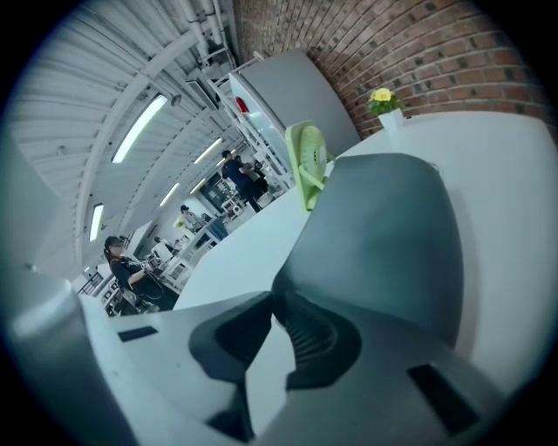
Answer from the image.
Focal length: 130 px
How far does the camera sit from the spot at pixel <238, 141>?
Its depth is about 394.9 cm.
Give me the range from the camera to the spot at pixel <270, 212>.
Approximately 44.5 cm.
Which has the larger depth value, the spot at pixel <350, 118> or the spot at pixel <213, 112>?
Looks like the spot at pixel <213, 112>.
how far away is the spot at pixel <214, 281> from the camera in this shot
It's 32.7 cm away.
